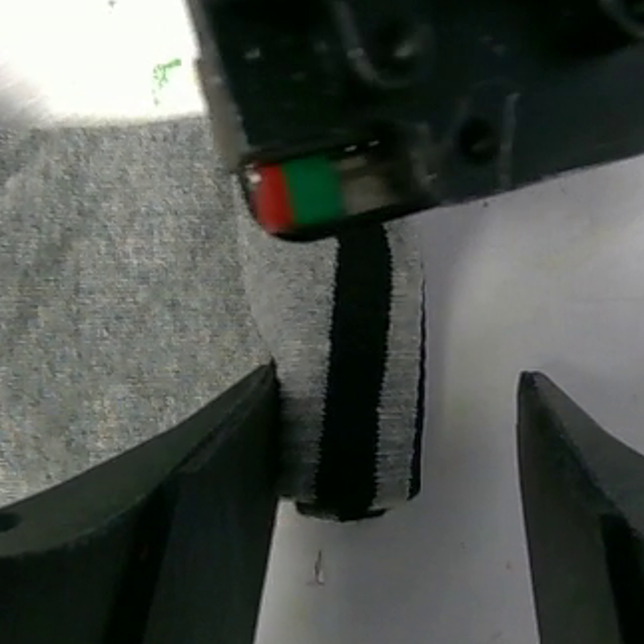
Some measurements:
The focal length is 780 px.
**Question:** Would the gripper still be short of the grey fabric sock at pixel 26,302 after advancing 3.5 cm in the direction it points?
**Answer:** no

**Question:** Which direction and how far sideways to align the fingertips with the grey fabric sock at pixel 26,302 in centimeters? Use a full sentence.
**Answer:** The side-to-side move that centers the gripper on the grey fabric sock at pixel 26,302 is 7.6 cm to the left.

